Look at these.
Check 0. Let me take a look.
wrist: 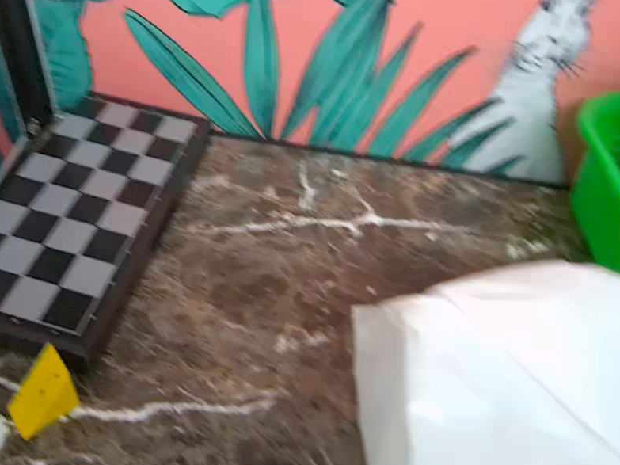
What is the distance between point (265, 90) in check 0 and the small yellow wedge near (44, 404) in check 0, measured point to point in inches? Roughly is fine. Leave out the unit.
15
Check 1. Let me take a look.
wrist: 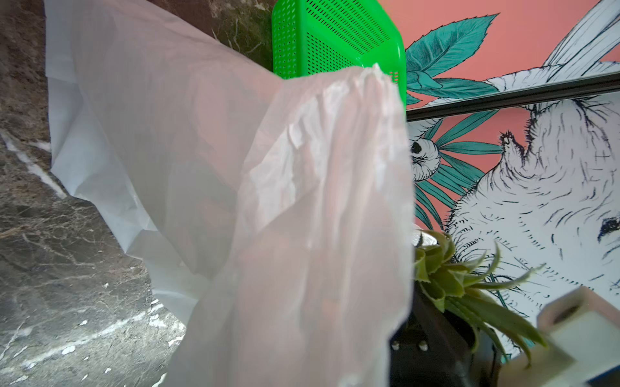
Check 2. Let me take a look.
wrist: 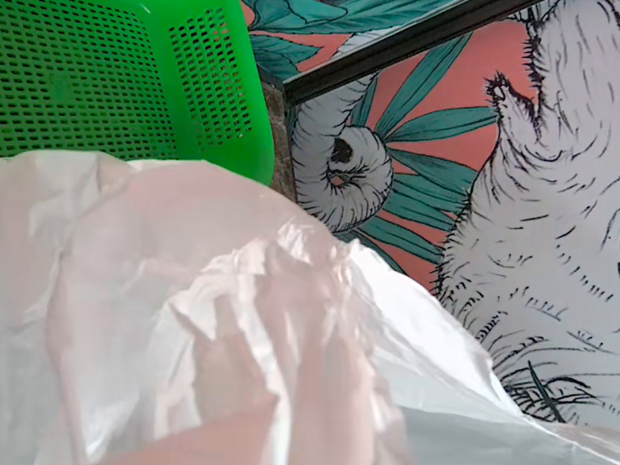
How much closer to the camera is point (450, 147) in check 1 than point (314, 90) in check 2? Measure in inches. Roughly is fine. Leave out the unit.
7
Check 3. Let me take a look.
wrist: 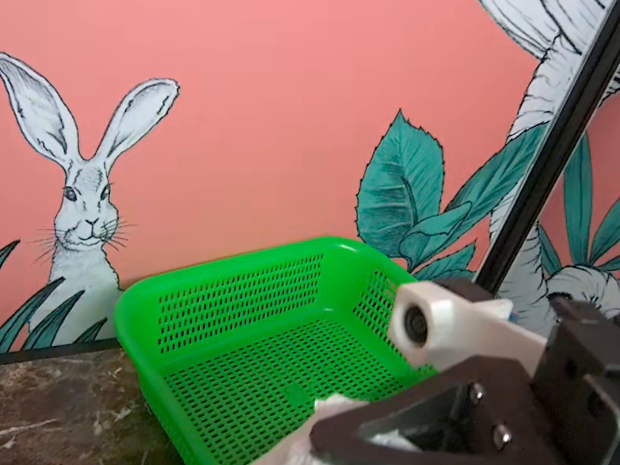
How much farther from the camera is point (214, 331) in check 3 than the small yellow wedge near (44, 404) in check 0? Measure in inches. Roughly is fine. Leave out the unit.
11
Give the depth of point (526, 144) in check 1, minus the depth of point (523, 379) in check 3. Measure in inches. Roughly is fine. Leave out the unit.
16
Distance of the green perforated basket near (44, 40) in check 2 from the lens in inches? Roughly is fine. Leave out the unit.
18
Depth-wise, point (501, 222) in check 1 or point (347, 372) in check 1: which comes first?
point (347, 372) in check 1
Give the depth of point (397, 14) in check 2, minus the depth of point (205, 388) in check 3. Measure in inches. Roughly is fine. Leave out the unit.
8
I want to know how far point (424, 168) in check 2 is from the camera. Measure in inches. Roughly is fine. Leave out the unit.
32
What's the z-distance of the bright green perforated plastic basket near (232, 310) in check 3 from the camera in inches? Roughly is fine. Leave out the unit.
25
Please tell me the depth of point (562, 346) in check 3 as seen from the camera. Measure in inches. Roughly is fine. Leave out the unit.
7
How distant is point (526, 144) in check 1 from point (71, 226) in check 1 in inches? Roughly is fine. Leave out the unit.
37
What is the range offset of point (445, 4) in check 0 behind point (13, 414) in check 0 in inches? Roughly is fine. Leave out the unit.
7
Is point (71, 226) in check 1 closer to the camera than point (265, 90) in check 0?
yes
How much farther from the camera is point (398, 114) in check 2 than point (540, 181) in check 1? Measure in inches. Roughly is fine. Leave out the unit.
10
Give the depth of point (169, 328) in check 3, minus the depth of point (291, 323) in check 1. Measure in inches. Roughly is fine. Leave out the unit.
19
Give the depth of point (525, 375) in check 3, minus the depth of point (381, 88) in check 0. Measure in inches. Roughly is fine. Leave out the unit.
-15
